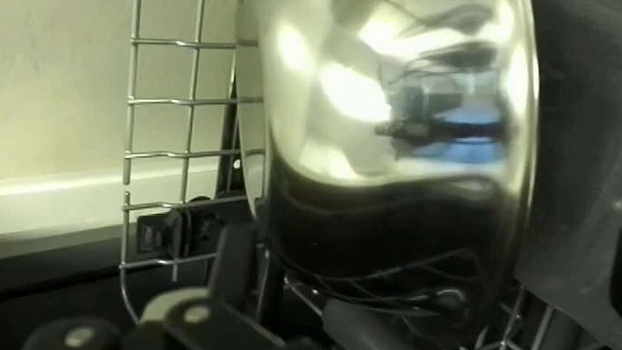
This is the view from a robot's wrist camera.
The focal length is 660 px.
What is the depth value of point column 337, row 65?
25 centimeters
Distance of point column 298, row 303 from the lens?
52 centimeters
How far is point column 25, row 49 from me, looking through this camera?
51 centimeters
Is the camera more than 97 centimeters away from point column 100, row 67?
no
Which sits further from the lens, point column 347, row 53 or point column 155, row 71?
point column 155, row 71
